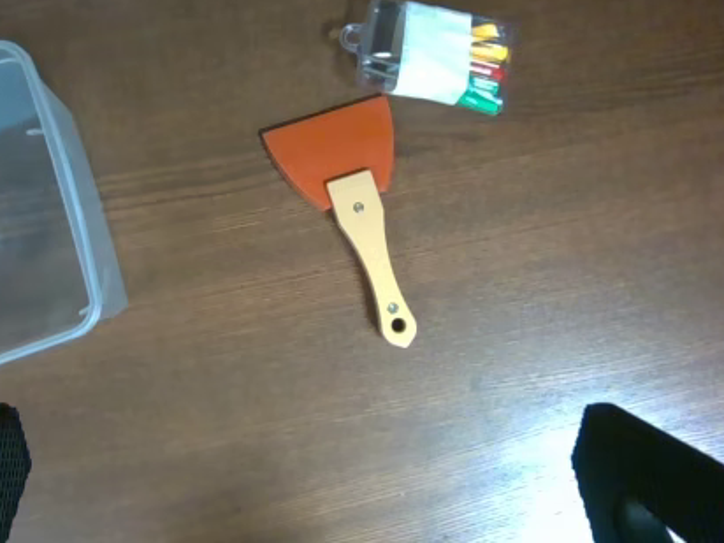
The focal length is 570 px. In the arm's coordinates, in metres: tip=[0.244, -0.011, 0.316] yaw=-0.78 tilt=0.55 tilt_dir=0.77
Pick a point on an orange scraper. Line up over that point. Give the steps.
Orange scraper: pixel (329, 148)
Spot straight below the gripper: (289, 328)
Gap right in the image: about 0.030 m
Gap up in the image: about 0.133 m
Image right, in the arm's axes = (cos(yaw), sin(yaw)) = (cos(-0.78), sin(-0.78)) = (0.711, -0.703)
Image up, in the arm's axes = (-sin(yaw), cos(yaw)) = (0.703, 0.711)
Move = gap right * image right + gap up * image up = 0.030 * (0.711, -0.703) + 0.133 * (0.703, 0.711) = (0.115, 0.073) m
Goal = tip + move = (0.244, -0.011) + (0.115, 0.073) = (0.359, 0.062) m
Distance to move = sqrt(0.115^2 + 0.073^2) = 0.136 m
Lined up before moving (within 0.02 m)? 0.136 >= 0.02, so no
